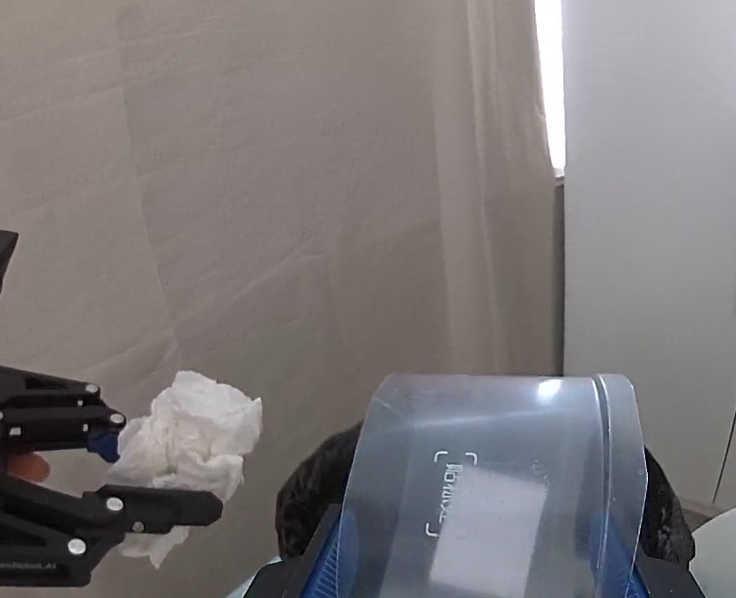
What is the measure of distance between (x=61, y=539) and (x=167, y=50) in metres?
0.557

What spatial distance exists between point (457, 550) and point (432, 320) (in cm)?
88.0

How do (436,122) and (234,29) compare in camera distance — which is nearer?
(234,29)

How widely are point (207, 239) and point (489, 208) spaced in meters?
0.591

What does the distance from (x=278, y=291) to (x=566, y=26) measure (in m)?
0.920

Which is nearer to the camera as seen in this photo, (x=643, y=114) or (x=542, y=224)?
(x=643, y=114)

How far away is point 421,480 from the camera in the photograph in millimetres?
110

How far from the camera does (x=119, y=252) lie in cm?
56.7

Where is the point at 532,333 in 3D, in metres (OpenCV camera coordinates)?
(0.402, 0.081, 1.286)

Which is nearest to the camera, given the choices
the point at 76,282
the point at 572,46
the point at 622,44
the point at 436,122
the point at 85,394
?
the point at 85,394

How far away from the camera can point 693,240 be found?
1.047 meters

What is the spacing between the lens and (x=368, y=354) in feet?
2.862

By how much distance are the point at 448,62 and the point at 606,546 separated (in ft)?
3.015

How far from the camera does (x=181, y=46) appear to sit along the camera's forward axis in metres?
0.567

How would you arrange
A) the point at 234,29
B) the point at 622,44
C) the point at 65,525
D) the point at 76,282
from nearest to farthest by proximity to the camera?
1. the point at 65,525
2. the point at 76,282
3. the point at 234,29
4. the point at 622,44

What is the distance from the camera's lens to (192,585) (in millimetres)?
668

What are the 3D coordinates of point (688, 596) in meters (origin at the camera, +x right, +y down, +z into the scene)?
(0.053, 0.050, 0.070)

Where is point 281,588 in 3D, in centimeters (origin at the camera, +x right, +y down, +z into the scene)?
(-1.7, 5.0, 8.5)

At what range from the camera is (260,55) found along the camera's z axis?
0.644m

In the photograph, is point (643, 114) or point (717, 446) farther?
point (717, 446)

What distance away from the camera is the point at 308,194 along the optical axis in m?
0.740

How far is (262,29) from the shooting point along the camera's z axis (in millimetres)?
636

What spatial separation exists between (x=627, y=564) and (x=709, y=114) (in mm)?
1155
